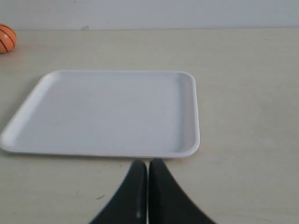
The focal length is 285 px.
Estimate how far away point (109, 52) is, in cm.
57.7
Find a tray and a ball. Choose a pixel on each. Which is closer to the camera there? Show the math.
Tray: pixel (21, 142), depth ≈ 38.1 cm
Ball: pixel (0, 37), depth ≈ 56.4 cm
Depths: 38.1 < 56.4
Closer to the camera: tray
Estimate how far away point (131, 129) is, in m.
0.39
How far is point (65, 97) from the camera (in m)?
0.46
